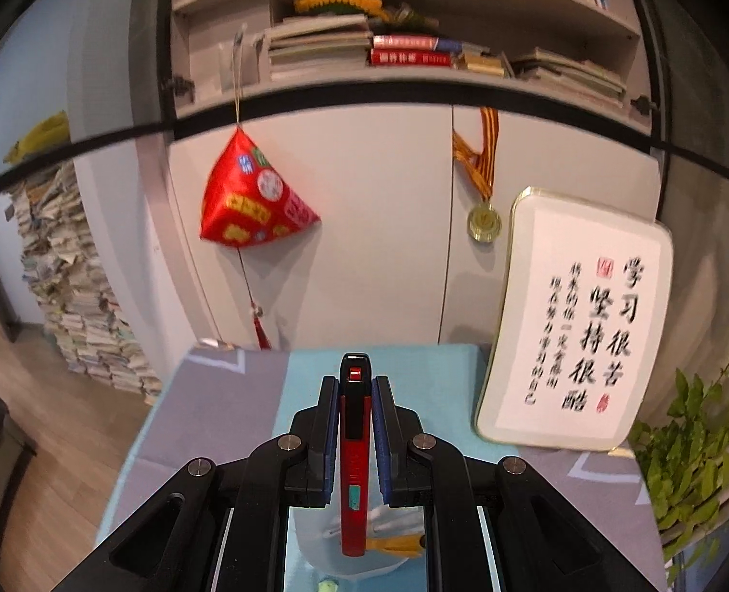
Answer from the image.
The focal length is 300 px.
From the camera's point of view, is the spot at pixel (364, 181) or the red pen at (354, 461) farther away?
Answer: the spot at pixel (364, 181)
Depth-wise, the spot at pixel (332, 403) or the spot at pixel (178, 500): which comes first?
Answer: the spot at pixel (178, 500)
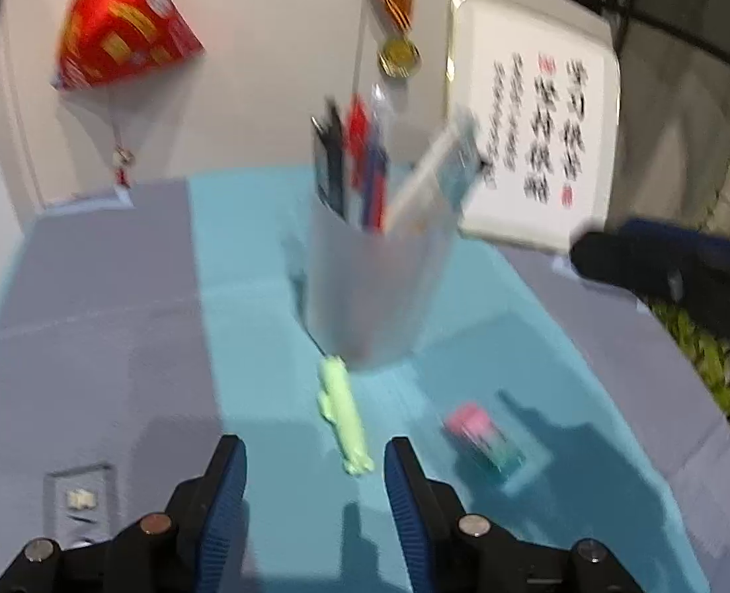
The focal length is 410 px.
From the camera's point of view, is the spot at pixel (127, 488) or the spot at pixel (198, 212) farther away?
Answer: the spot at pixel (198, 212)
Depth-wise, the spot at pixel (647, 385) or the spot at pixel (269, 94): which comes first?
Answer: the spot at pixel (647, 385)
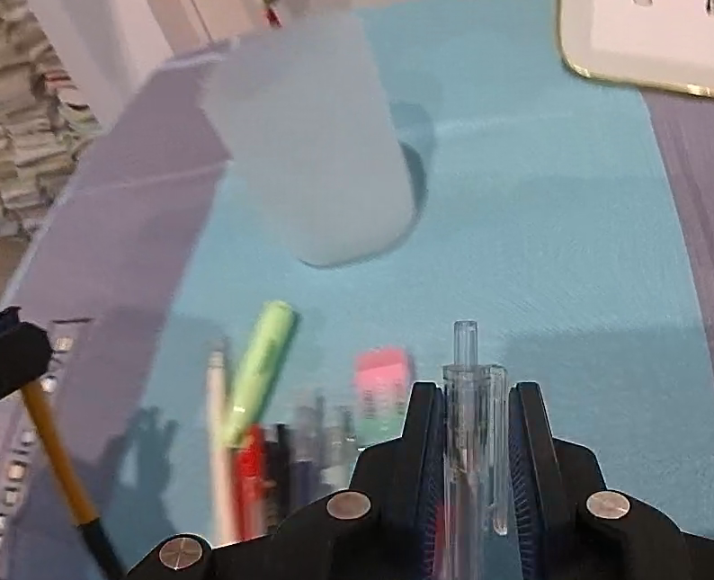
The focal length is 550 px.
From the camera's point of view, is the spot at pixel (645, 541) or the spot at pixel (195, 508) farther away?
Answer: the spot at pixel (195, 508)
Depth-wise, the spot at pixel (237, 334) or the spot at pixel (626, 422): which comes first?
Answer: the spot at pixel (626, 422)
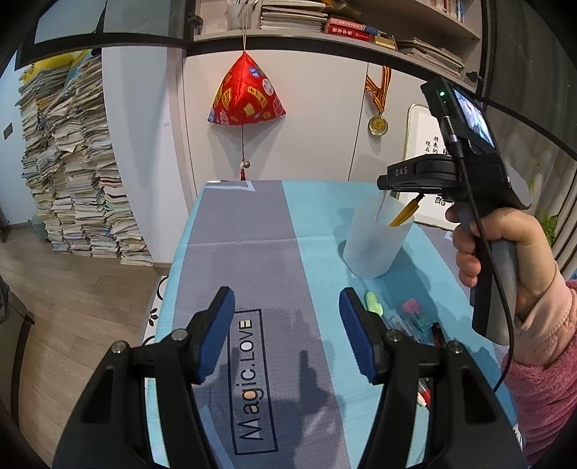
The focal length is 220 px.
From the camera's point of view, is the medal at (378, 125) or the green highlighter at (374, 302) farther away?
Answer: the medal
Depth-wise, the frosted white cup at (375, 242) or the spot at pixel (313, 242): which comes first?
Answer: the frosted white cup at (375, 242)
